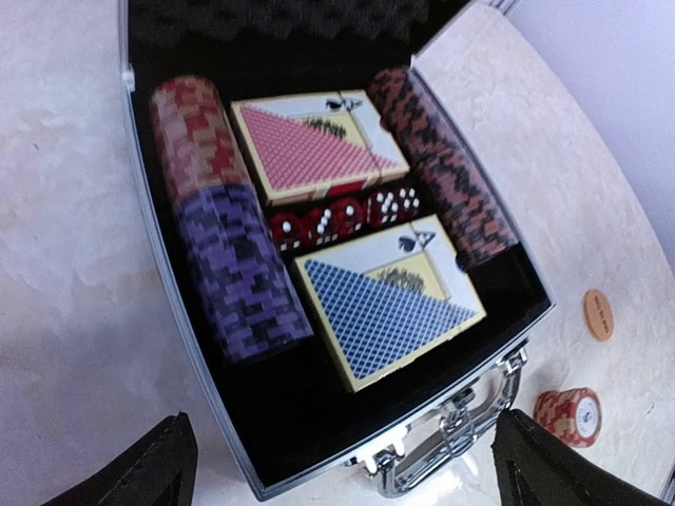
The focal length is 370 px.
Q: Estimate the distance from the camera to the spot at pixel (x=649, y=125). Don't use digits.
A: Seventeen inches
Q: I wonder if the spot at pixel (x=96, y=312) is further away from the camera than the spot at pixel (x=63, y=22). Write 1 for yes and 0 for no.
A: 0
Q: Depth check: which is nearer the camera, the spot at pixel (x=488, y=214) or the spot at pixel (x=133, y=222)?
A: The spot at pixel (x=133, y=222)
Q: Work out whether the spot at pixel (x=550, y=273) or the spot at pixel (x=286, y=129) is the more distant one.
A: The spot at pixel (x=550, y=273)
